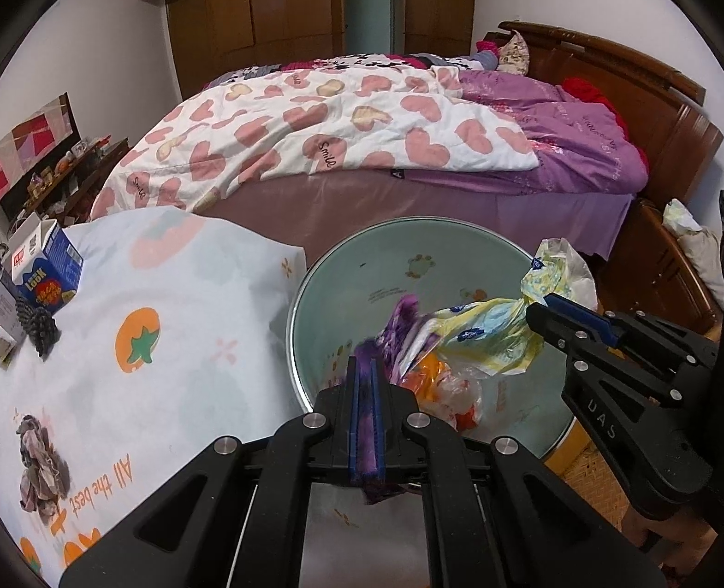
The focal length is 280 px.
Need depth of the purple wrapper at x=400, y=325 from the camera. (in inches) Around 7.1 in
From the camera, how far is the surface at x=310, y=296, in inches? Around 8.2 in
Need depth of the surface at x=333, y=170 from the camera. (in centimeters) Around 60.4 cm
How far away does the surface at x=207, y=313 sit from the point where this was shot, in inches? Around 6.8 in
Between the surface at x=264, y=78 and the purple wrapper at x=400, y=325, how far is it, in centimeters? Around 114.4 cm
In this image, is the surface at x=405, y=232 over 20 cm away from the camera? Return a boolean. True
